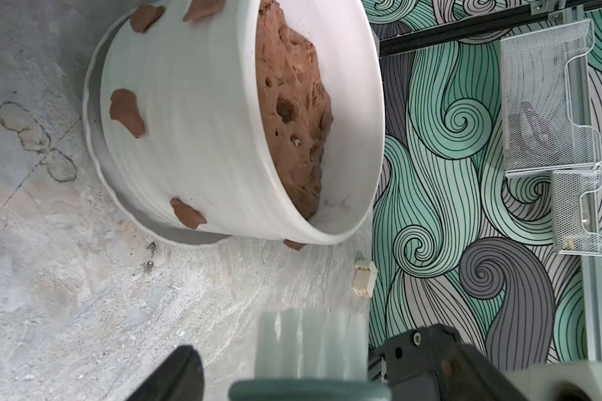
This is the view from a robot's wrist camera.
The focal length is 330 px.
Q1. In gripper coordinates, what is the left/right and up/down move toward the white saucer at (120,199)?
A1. Move 6.4 in to the left and 1.8 in down.

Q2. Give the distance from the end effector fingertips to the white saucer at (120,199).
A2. My estimate: 9.1 in.

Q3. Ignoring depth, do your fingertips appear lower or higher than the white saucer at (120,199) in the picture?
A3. In the picture, the fingertips appear lower than the white saucer at (120,199).

